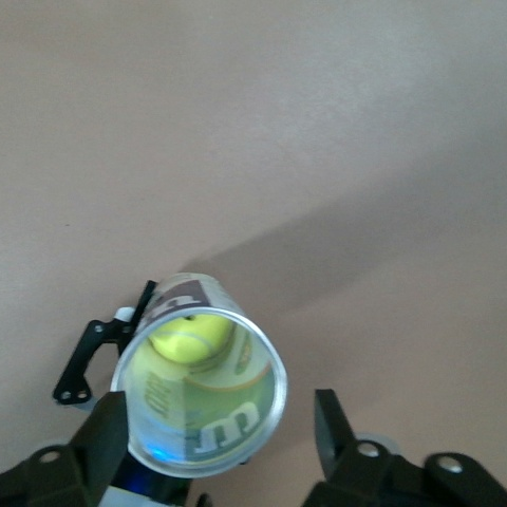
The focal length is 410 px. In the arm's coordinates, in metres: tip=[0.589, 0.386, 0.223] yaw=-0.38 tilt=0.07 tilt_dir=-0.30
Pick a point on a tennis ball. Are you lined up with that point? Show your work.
Tennis ball: at (190, 338)
Spot straight below the gripper: (216, 293)
Error right in the picture ≈ -0.021 m
Error up in the picture ≈ -0.019 m
Picture right, in the arm's axes = (cos(yaw), sin(yaw)) = (cos(-0.38), sin(-0.38)) = (0.929, -0.371)
Picture up, in the arm's axes = (-sin(yaw), cos(yaw)) = (0.371, 0.929)
Move = error right × picture right + error up × picture up = -0.021 × (0.929, -0.371) + (-0.019) × (0.371, 0.929) = (-0.027, -0.010) m
Target = tip + move = (0.589, 0.386) + (-0.027, -0.010) = (0.562, 0.376) m
Distance to move = √((-0.027)² + (-0.010)²) = 0.029 m
Lined up (within 0.02 m)? 0.029 ≥ 0.02, so no
